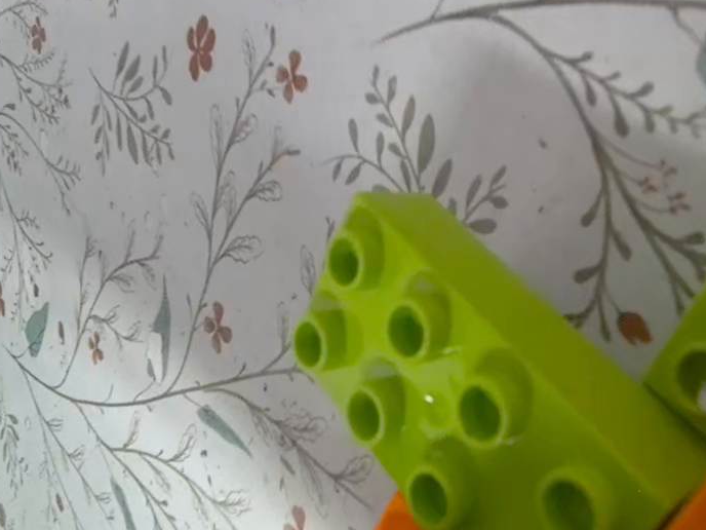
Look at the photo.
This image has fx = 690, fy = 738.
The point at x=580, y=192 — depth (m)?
0.125 metres.

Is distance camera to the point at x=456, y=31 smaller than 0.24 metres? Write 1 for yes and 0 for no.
1

